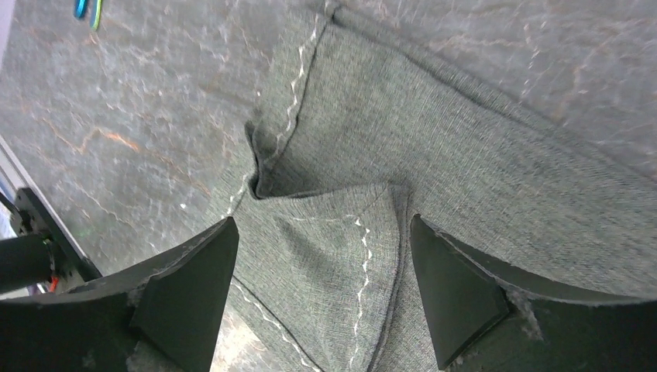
> Depth comparison between the surface at (507, 135) and the surface at (201, 64): which is farther?
[A] the surface at (507, 135)
[B] the surface at (201, 64)
B
> Measure the surface at (521, 256) to the surface at (421, 229), straight line.
[A] 16 centimeters
[B] 9 centimeters
[C] 26 centimeters
B
> Work out how far the surface at (421, 229) is from the camera's viewpoint.
[A] 8 centimeters
[B] 13 centimeters
B
> I'd like to know which is nearer the camera: the surface at (252, 84) or the surface at (521, 256).
[A] the surface at (252, 84)
[B] the surface at (521, 256)
B
> Quick one: depth of the surface at (437, 39)?
[A] 41 centimeters
[B] 19 centimeters
[C] 28 centimeters
B
> Please compute the straight-line distance between the surface at (252, 84) and the surface at (201, 64).
[A] 3 centimeters
[B] 6 centimeters
B
> What depth would a depth sensor at the camera report for the surface at (147, 121)?
[A] 52 centimeters
[B] 32 centimeters
B
> how far apart the surface at (147, 121) and the surface at (437, 39)
[A] 27 centimeters
[B] 54 centimeters
[C] 38 centimeters
[D] 75 centimeters
A
